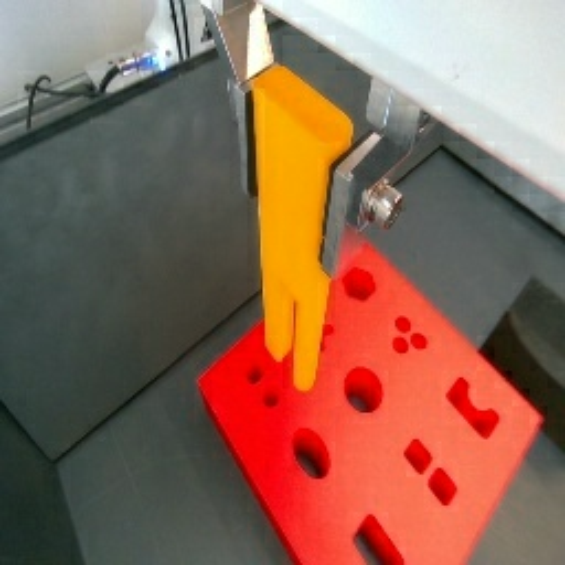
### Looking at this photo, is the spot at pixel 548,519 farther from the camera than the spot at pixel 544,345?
no

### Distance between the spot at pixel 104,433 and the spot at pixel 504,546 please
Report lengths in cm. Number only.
39.2

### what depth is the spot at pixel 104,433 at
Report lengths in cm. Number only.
35.6

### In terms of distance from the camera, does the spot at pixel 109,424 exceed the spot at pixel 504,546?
yes

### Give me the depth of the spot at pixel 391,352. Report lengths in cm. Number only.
34.5

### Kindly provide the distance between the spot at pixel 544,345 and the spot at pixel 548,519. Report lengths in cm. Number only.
14.8

